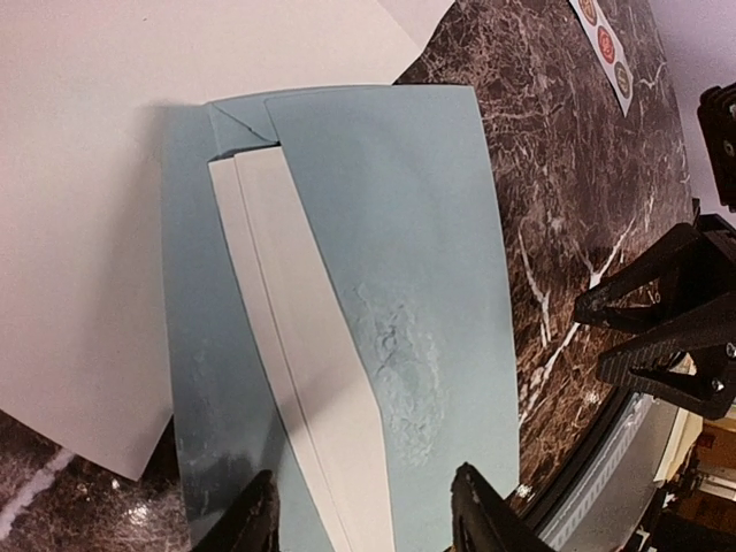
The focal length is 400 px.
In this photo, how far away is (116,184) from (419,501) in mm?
167

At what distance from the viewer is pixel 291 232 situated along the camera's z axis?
0.11 metres

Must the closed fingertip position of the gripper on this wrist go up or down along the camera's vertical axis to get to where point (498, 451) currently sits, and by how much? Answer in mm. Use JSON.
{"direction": "down", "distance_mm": 37}

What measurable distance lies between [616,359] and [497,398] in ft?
0.20

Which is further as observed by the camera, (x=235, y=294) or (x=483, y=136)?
(x=483, y=136)

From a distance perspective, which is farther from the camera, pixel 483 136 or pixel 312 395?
pixel 483 136

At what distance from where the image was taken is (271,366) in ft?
0.37

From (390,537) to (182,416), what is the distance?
109 mm

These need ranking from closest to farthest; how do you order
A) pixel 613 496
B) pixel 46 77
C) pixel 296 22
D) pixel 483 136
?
pixel 46 77 → pixel 296 22 → pixel 483 136 → pixel 613 496

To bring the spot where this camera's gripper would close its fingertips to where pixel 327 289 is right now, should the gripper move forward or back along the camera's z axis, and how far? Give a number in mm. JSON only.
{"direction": "forward", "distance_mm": 29}

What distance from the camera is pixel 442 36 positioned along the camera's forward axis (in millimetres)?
142

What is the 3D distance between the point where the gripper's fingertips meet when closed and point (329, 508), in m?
0.05

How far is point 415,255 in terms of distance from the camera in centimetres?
14.1

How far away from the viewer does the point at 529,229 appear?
7.14 inches

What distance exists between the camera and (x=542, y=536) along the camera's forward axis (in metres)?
0.24

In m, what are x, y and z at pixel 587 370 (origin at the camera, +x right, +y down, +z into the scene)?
(0.160, 0.065, 0.239)

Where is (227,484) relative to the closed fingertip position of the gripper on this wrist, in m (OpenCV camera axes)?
(-0.043, 0.010, 0.014)

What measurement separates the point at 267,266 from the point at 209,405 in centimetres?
4.4

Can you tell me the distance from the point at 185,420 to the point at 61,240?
59 mm

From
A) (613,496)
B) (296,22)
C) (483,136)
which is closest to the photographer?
(296,22)

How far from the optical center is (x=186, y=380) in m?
0.10

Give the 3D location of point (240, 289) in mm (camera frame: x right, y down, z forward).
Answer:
(-33, 3, 107)

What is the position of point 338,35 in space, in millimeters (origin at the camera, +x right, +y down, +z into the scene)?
(-7, -82, 116)

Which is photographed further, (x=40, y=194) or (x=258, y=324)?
(x=258, y=324)

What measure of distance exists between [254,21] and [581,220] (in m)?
0.21

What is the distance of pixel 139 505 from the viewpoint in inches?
3.71

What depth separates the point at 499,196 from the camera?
0.17 meters
